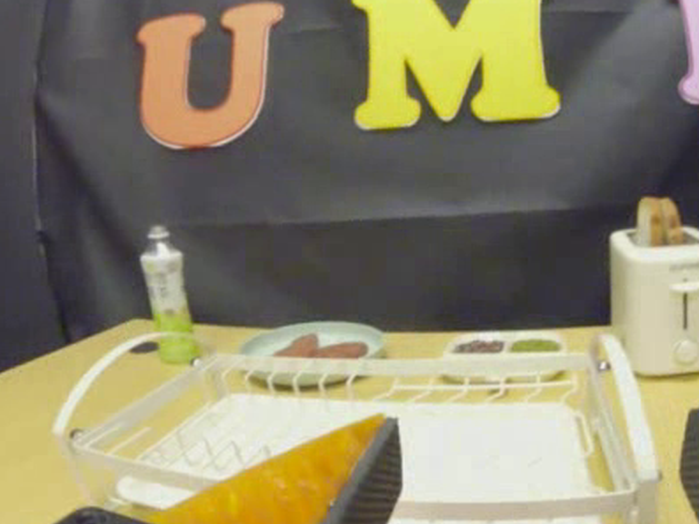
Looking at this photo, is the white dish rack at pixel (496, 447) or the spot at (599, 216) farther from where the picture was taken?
The spot at (599, 216)

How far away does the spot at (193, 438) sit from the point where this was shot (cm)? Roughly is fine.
52 centimeters

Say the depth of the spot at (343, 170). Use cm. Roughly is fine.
95 centimeters

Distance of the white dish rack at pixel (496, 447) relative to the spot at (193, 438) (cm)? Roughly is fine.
29 centimeters

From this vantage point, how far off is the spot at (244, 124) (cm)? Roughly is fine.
98 centimeters

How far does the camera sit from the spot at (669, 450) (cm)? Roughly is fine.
40 centimeters

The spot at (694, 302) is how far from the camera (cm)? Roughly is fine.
51 centimeters

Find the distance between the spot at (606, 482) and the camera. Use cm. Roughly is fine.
38 centimeters

